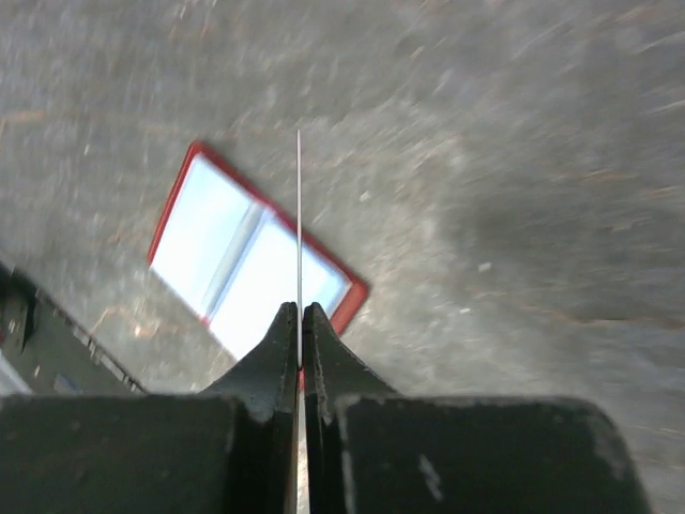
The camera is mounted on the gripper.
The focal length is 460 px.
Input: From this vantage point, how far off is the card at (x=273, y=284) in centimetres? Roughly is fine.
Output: 28
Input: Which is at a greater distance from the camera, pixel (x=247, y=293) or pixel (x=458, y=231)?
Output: pixel (x=247, y=293)
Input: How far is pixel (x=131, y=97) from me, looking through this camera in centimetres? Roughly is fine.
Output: 34
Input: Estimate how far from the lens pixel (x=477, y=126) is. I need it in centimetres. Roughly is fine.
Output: 22
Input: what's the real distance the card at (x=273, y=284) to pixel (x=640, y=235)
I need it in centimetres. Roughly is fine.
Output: 18
